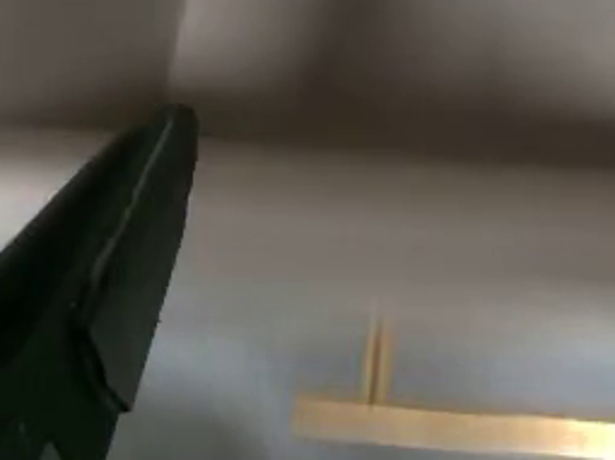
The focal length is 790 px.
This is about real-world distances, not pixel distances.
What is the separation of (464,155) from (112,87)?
15.2 cm

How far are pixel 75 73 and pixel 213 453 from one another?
1.621 feet

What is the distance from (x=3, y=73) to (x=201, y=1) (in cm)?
13.7

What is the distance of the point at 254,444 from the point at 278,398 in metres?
0.043

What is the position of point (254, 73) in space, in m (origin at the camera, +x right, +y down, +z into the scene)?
(-0.024, -0.073, 0.369)

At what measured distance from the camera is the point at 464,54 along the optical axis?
355mm

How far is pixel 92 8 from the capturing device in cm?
30.1

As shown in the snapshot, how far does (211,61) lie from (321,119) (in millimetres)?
58

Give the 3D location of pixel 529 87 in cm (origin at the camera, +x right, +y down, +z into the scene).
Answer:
(10.2, -6.5, 34.8)

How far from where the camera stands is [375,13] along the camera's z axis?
363mm

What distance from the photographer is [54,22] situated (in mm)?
278

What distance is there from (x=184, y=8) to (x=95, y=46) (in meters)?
0.081

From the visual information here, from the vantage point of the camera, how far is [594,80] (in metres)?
0.341

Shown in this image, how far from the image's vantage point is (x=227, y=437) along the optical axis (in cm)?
72.2

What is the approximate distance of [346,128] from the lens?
36.2 cm

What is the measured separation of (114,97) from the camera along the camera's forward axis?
0.326 meters

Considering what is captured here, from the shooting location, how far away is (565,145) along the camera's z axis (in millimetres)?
341

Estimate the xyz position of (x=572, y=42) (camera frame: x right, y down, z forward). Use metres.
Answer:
(0.123, -0.087, 0.345)
